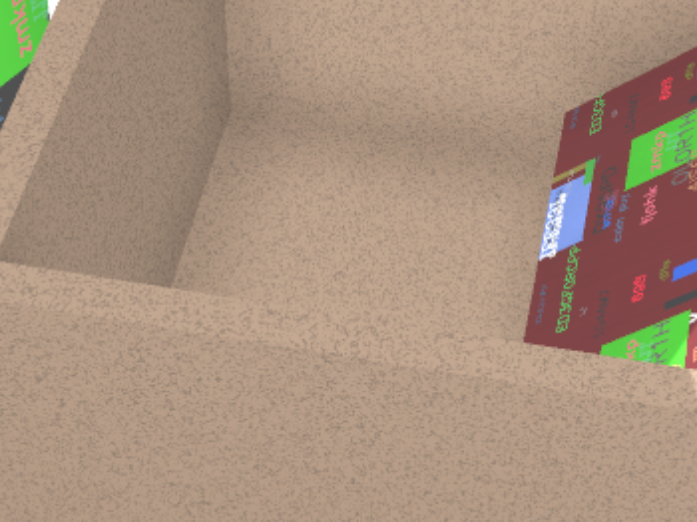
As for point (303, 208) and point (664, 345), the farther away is point (303, 208).
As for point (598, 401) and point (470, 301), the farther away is point (470, 301).
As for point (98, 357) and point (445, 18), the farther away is point (445, 18).
